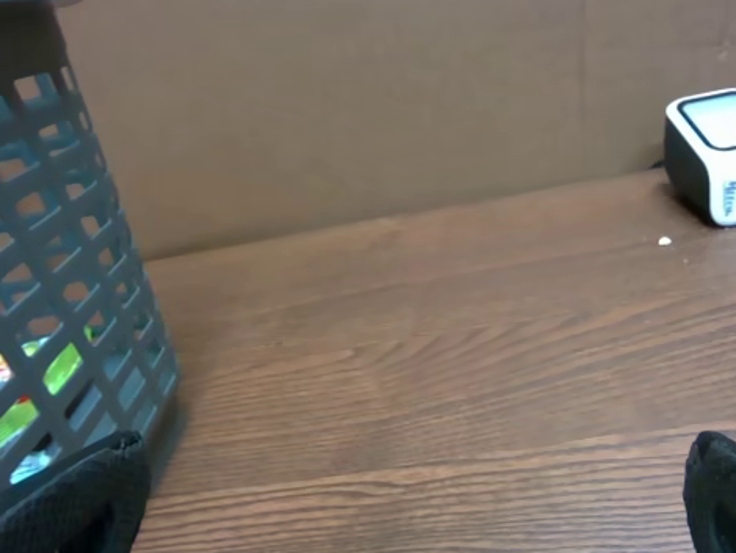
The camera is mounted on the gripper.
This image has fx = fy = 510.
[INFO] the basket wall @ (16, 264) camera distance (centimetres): 23.2
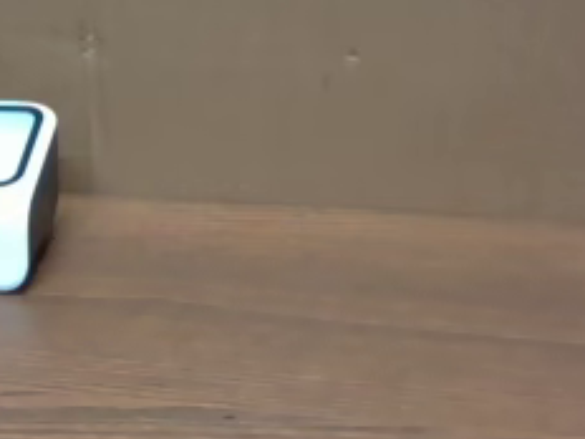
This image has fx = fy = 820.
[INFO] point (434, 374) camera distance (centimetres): 45.3
